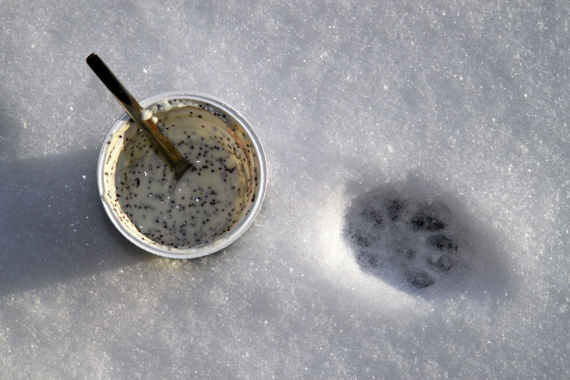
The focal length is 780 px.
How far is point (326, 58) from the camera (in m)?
0.475
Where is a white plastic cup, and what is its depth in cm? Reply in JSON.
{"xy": [132, 129], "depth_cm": 44.4}
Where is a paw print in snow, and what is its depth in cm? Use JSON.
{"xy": [403, 237], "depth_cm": 47.6}
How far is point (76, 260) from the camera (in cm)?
46.3
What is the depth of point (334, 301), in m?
0.463
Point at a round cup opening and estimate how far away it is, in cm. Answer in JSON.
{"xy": [199, 189], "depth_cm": 46.6}
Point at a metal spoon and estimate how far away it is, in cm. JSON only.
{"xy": [136, 115], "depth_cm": 41.3}
